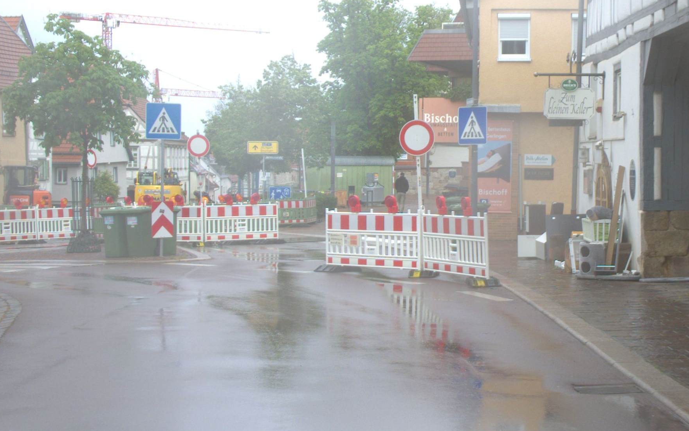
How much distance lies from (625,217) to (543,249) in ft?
16.1

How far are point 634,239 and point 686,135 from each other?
1.99 m

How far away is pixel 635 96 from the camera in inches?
846

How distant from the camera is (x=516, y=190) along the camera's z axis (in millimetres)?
34509

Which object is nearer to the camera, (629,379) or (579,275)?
(629,379)

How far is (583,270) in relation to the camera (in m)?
21.8

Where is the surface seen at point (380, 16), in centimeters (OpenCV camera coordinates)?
(206, -1137, 7718)

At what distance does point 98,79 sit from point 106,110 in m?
0.74

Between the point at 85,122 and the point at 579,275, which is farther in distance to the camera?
the point at 85,122

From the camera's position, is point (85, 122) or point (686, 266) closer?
point (686, 266)

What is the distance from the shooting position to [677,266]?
20115mm

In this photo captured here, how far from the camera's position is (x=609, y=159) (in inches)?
885

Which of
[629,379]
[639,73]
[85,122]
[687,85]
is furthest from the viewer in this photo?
[85,122]

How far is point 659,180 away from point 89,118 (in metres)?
15.3

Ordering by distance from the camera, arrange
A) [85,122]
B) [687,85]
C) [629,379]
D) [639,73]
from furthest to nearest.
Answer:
[85,122] > [639,73] > [687,85] > [629,379]

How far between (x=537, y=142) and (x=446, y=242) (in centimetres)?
1338

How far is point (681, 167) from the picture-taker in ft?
65.8

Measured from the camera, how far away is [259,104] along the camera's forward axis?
2438 inches

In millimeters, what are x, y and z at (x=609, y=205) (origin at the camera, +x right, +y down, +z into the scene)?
(4778, -185, 24171)

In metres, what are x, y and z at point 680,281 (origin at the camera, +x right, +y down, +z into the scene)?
(4.93, 0.96, 19.68)

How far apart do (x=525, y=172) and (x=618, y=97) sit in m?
11.2

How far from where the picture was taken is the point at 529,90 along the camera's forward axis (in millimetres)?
34162

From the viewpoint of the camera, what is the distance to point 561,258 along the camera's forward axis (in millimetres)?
24967
